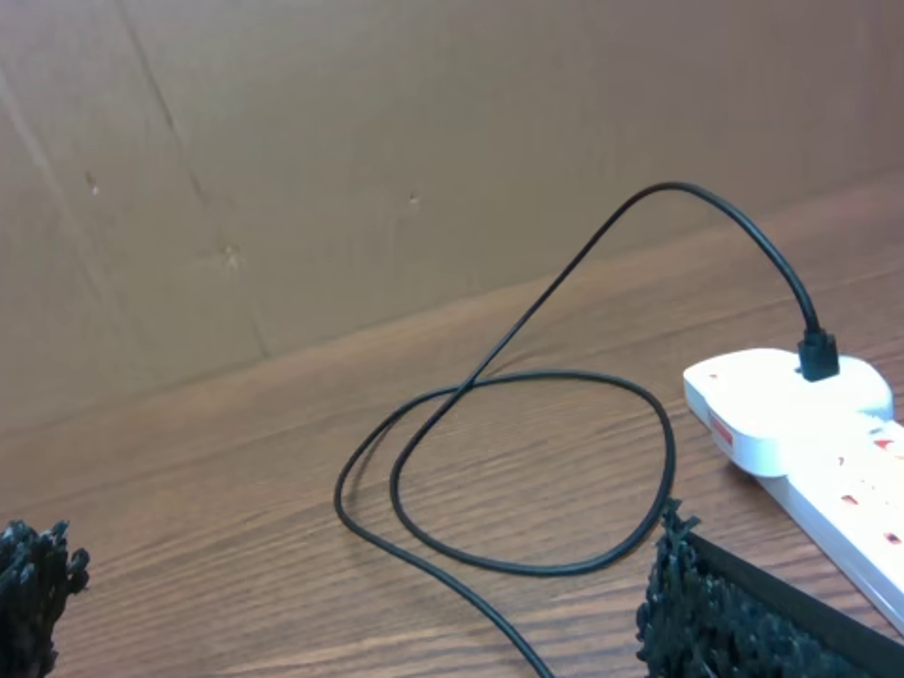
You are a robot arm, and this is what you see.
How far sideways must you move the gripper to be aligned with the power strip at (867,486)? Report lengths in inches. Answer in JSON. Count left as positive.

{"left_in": -8.4}

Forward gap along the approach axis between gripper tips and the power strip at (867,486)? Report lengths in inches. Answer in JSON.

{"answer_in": 5.4}

